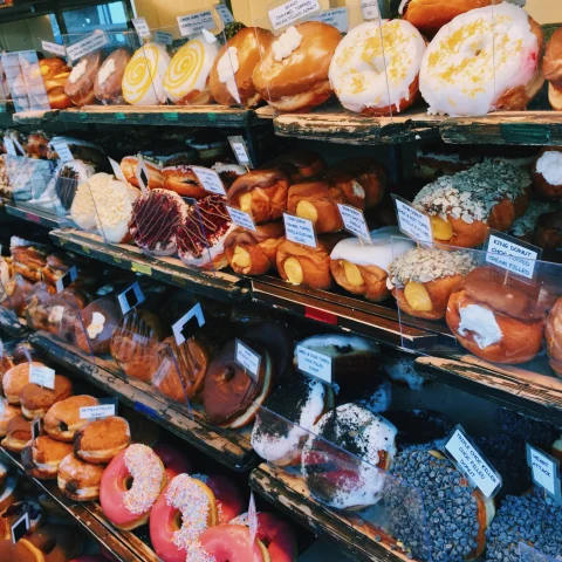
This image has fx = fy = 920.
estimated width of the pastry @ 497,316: 9.1 centimetres
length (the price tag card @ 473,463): 7.2 centimetres
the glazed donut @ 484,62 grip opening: 11.6 centimetres
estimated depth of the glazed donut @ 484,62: 79.2 centimetres
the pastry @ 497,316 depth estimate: 80.3 centimetres
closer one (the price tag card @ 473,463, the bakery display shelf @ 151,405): the price tag card
